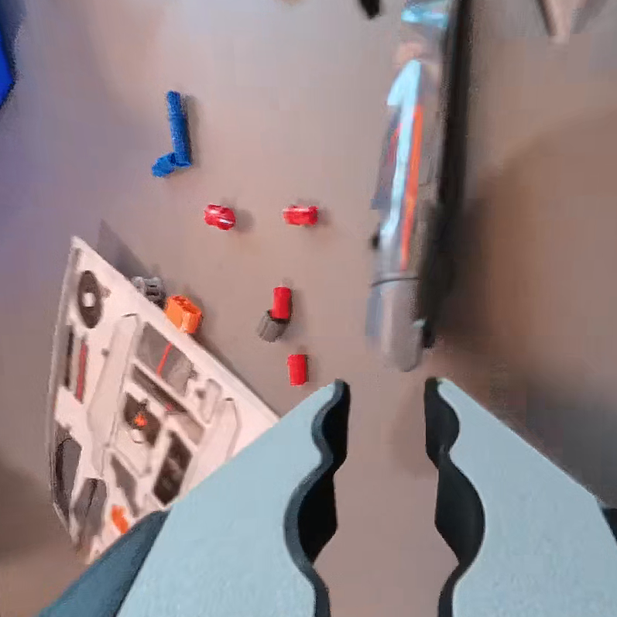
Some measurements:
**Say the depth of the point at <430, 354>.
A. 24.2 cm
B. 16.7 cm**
B

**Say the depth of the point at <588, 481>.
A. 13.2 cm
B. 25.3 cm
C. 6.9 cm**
A

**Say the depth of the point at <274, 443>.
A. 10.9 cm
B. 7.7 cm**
A

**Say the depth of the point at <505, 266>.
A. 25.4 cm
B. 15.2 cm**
B

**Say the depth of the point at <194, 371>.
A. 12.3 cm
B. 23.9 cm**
B

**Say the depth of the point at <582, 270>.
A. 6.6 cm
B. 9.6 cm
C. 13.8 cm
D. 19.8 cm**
C

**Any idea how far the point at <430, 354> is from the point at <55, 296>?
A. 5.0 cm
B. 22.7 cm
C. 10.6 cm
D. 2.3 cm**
B

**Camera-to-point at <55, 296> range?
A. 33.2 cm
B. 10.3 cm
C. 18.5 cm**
A

